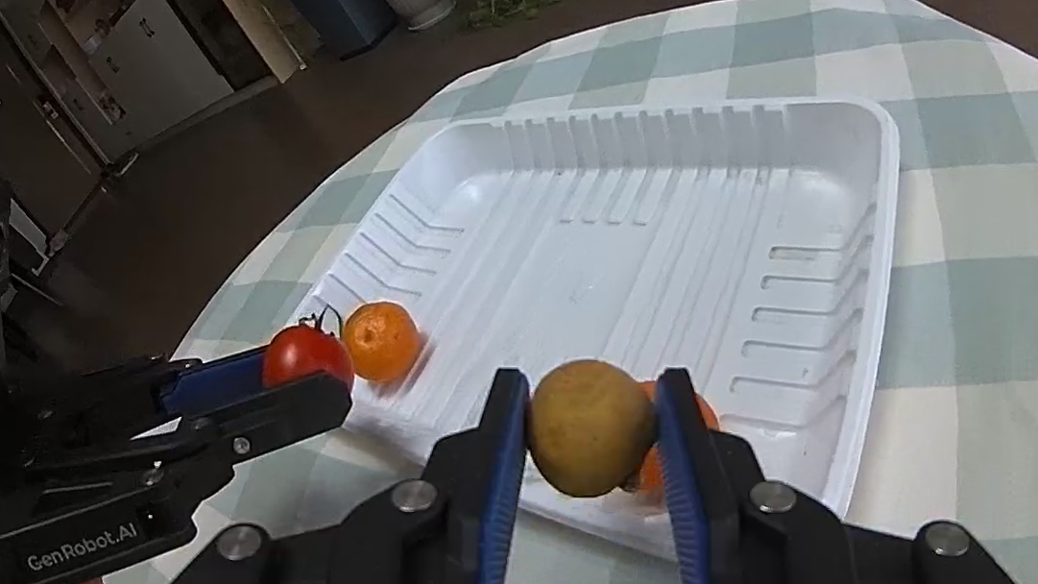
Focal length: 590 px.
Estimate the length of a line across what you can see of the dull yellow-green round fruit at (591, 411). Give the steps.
True span ≈ 2.7 cm
Opposite edges: (591, 359), (591, 498)
Apparent span = 498 - 359 = 139 px
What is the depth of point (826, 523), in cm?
6.9
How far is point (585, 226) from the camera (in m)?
0.29
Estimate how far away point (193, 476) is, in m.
0.11
